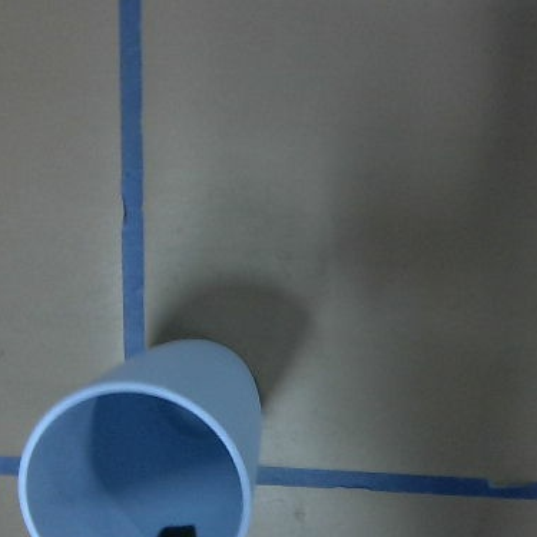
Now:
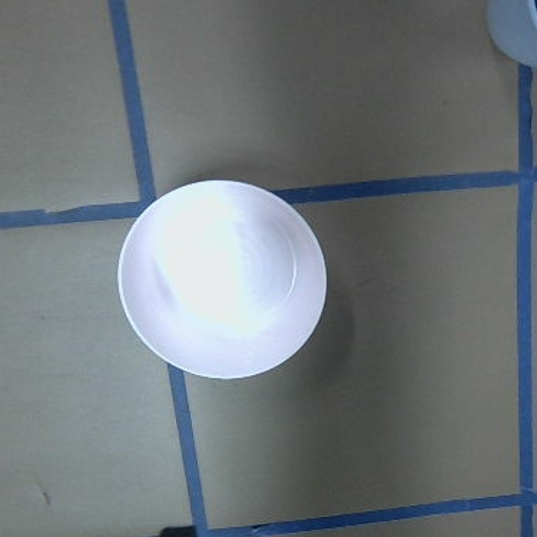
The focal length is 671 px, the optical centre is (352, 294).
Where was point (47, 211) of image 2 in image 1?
[447, 477]
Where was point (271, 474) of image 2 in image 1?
out of view
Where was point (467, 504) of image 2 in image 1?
out of view
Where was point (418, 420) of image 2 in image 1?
out of view
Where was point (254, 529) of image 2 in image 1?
out of view
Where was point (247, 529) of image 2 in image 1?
out of view
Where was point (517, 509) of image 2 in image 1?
out of view
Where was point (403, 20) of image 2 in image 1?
out of view
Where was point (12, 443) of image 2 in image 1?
out of view
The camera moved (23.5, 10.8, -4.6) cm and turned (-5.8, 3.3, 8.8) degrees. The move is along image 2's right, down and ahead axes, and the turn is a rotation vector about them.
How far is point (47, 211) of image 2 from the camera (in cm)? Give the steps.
Same point in image 1: (447, 477)
Lens distortion: small
With the camera's turn undone = (447, 477) rotated by (5.8, -3.3, -8.8) degrees = (427, 392)
Shift in x = 427 - 47 = 380 px
Pixels from centre = 427 - 352 = 75 px
Depth = (focal length · move right - pixels from centre · move ahead) / shift = (671 · 23.5 - 75 · (-4.6)) / 380 = (15768.5 - (-345)) / 380 = 16113.5 / 380 = 42.4 cm
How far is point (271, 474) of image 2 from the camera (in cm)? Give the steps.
Same point in image 1: out of view, so can't triangulate
Depth ≈ 49.7 cm
